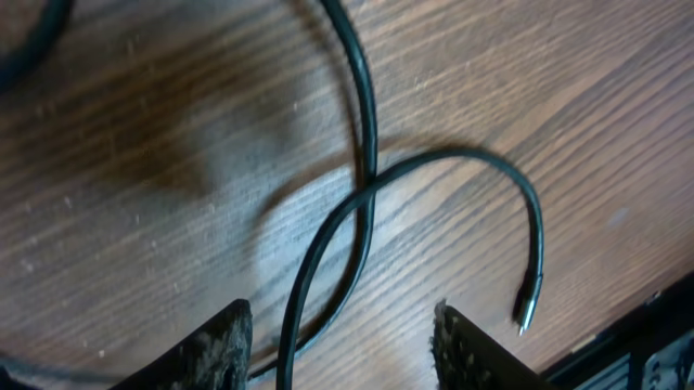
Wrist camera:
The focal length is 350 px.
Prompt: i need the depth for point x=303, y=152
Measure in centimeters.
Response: 11.8

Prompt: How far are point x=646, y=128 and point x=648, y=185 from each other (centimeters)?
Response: 4.1

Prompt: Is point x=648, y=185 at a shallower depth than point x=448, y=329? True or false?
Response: false

